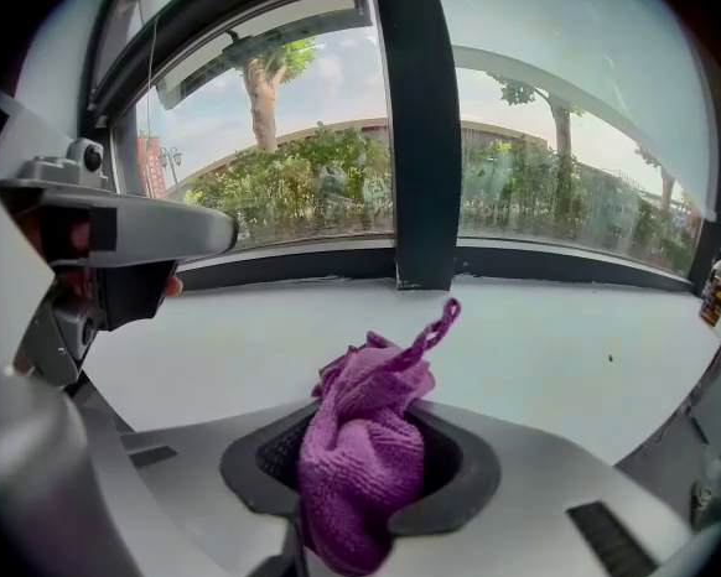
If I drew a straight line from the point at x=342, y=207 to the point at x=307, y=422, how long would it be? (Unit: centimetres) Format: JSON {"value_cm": 35.2}
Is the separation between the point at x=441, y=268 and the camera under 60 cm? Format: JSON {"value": true}
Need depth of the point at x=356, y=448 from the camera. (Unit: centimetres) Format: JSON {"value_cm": 6.0}
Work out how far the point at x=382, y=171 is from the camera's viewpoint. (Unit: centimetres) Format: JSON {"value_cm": 30.9}
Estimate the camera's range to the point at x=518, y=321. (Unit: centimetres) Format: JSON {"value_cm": 18.0}
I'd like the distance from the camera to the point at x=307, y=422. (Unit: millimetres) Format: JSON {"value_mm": 76}
